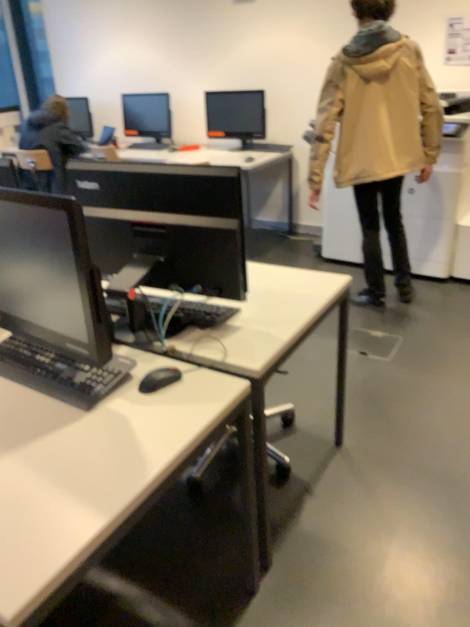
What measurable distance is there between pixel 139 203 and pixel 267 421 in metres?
1.15

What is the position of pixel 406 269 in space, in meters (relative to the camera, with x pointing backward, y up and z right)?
(-3.38, 0.24, 1.10)

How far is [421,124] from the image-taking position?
286 centimetres

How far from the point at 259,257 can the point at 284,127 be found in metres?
1.16

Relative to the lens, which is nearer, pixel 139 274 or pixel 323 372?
pixel 139 274

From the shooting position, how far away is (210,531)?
1762mm

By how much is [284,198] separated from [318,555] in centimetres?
358

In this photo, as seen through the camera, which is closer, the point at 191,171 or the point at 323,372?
the point at 191,171

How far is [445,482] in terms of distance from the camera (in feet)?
6.30

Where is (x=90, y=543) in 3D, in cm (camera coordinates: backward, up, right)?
(-89, -40, -24)

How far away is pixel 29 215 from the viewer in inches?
46.6

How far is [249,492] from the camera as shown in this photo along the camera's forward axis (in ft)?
4.74

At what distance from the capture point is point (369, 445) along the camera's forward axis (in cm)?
212

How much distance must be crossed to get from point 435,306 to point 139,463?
2.64 metres

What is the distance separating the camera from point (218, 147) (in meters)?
4.50

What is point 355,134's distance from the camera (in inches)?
109

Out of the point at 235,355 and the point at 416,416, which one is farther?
the point at 416,416

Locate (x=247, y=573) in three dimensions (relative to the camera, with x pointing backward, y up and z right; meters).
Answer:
(-1.60, -0.81, 0.04)

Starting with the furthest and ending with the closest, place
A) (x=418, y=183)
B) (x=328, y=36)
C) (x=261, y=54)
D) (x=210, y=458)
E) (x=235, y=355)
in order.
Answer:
(x=261, y=54), (x=328, y=36), (x=418, y=183), (x=210, y=458), (x=235, y=355)

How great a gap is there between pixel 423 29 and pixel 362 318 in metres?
2.23

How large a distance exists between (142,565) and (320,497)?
2.16 ft

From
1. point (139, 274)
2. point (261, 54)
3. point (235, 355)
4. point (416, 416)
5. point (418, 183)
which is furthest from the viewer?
point (261, 54)

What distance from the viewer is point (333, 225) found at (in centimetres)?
388
